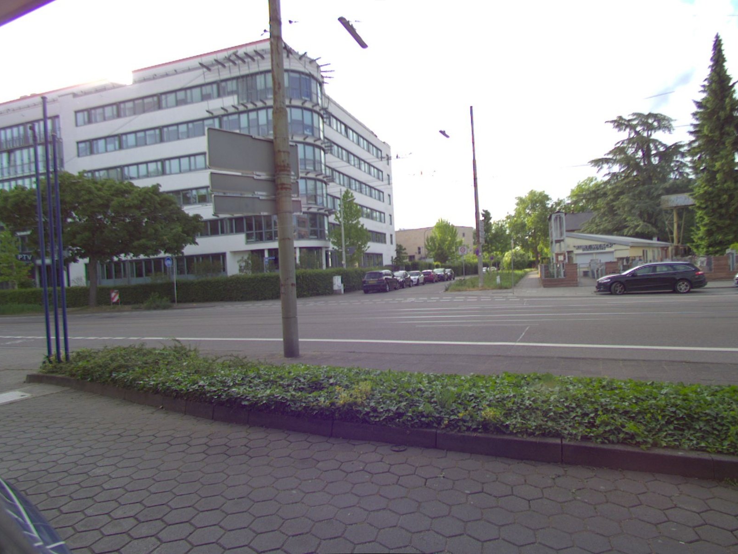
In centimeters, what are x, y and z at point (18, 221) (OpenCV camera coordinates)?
(-2466, -380, 3315)

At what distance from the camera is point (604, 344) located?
31.4ft

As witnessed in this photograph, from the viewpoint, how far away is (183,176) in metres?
44.6

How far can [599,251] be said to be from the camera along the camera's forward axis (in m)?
40.9

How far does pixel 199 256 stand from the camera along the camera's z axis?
4413 centimetres

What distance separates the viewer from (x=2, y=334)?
20.1m

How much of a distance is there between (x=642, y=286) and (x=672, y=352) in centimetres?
1602

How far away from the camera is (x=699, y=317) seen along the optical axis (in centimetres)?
1207

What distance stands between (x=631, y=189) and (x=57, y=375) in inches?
3196

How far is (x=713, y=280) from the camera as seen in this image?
82.3ft

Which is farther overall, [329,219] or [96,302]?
[329,219]

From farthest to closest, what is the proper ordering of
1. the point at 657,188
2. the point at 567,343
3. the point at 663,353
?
the point at 657,188, the point at 567,343, the point at 663,353

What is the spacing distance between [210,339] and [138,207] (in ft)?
66.5

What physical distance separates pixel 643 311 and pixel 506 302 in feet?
24.6

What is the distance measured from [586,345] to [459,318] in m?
6.15

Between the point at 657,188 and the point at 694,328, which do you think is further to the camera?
the point at 657,188

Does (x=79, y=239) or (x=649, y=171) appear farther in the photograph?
(x=649, y=171)

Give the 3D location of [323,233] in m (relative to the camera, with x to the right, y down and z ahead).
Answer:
(-4.30, -4.01, 43.53)

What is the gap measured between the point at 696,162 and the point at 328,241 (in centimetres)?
3279

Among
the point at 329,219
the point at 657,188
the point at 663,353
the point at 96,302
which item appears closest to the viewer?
the point at 663,353

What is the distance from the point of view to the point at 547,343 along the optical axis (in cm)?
1002

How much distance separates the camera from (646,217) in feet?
238

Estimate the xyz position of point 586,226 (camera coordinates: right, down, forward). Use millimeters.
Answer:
(36920, -8302, 77147)
